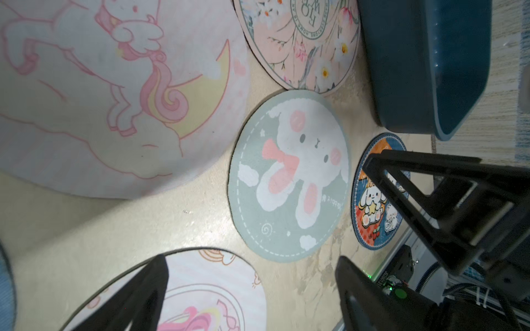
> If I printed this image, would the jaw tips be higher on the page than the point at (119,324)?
yes
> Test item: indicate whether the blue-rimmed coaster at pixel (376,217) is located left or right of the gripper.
right
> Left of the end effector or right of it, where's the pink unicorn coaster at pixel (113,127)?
left
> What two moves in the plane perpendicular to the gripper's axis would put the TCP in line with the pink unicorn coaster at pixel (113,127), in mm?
left by 92 mm / up by 53 mm
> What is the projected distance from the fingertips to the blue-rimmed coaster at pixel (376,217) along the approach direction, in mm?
161 mm
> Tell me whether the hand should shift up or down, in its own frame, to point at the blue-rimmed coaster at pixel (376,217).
down
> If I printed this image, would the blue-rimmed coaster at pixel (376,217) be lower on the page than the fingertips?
no
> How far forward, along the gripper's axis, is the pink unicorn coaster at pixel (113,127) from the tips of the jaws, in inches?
2.1 in
